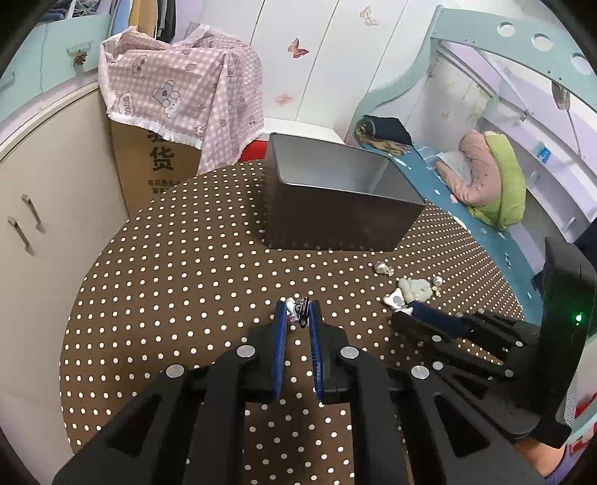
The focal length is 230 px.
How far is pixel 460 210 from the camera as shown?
1131 millimetres

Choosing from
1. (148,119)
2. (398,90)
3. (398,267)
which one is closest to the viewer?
(398,267)

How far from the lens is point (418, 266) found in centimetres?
23.9

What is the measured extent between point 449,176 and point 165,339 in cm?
167.1

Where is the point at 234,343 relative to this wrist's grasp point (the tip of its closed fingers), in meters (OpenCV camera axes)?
(-0.043, 0.027, 0.010)

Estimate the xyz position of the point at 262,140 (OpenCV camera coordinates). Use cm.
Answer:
(-19.7, -59.0, 112.8)

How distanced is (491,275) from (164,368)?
434mm

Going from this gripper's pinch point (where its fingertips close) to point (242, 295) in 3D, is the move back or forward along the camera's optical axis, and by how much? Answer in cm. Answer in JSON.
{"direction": "forward", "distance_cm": 3.5}

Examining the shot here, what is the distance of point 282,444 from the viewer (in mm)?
103

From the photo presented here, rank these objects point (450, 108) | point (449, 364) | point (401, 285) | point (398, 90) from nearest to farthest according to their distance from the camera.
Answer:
point (449, 364), point (401, 285), point (398, 90), point (450, 108)

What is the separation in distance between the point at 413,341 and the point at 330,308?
0.235 feet

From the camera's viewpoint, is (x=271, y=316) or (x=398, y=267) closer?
(x=271, y=316)

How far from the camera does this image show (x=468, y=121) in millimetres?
1356

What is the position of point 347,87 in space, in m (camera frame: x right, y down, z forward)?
(0.309, -1.059, 1.209)

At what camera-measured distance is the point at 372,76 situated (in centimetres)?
114.3

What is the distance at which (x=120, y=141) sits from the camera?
0.590 metres

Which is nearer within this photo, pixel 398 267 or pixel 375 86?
pixel 398 267

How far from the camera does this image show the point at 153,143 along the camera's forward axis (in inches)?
25.13

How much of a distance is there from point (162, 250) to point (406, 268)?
23.9 cm

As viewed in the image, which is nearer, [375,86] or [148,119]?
[148,119]

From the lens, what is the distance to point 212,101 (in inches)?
21.25

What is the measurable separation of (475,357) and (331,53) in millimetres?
1557

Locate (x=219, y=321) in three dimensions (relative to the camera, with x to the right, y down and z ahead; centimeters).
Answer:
(-5.5, 4.9, 14.7)

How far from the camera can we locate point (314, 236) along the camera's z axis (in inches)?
7.83

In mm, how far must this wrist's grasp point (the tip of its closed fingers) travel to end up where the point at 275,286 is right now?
51

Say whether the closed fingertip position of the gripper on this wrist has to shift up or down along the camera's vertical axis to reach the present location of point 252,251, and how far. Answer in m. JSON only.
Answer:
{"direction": "up", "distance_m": 0.034}

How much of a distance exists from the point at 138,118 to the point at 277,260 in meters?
0.740
